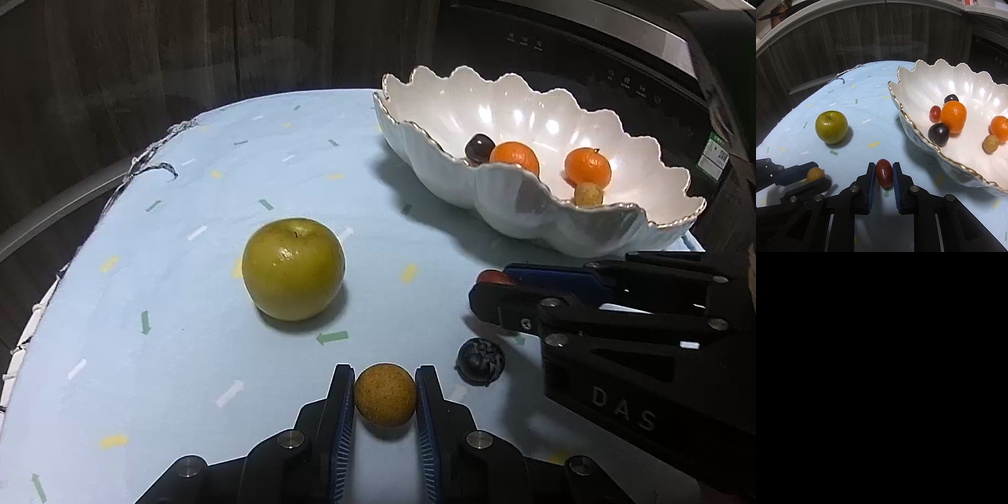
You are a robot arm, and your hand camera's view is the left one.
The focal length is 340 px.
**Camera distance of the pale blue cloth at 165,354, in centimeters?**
It's about 13.8 cm away.

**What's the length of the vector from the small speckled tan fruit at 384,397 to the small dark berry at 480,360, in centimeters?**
It comes to 5.2 cm.

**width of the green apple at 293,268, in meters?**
0.046 m wide.

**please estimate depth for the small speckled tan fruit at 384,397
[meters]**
Approximately 0.107 m.

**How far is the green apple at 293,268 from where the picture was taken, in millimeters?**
Around 135 mm.

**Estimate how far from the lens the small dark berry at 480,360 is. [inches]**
It's about 5.5 in away.

